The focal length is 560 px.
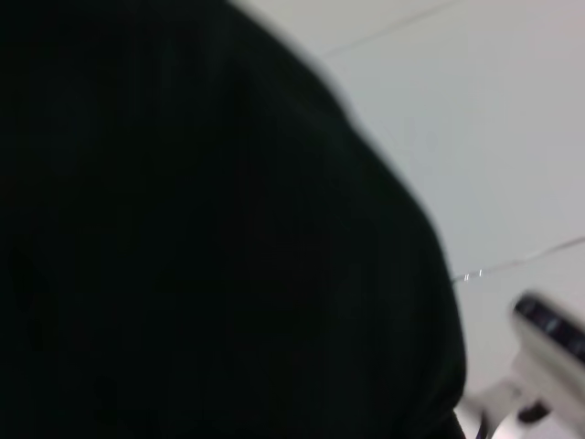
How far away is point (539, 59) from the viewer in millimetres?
755

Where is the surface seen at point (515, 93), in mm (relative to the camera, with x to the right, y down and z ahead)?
(309, -175, 759)

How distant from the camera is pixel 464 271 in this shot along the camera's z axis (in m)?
0.75

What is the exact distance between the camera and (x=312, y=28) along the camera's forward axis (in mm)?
851

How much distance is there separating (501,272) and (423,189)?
149 mm

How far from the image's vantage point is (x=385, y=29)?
2.689ft

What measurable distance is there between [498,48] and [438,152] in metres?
0.16

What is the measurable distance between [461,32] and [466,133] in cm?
14.5

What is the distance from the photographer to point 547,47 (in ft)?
2.48

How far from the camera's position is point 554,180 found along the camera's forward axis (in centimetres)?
73.3

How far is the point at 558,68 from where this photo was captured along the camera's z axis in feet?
2.45

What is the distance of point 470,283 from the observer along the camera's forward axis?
74.3cm

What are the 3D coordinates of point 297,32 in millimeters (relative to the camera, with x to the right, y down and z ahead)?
(17, -292, 856)

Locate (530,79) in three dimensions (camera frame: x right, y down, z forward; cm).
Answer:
(32.8, -19.4, 75.6)

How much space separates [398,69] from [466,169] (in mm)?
177

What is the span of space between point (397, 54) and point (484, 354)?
434mm

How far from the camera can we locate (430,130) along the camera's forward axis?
783 mm

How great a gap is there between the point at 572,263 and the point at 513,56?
0.29 m
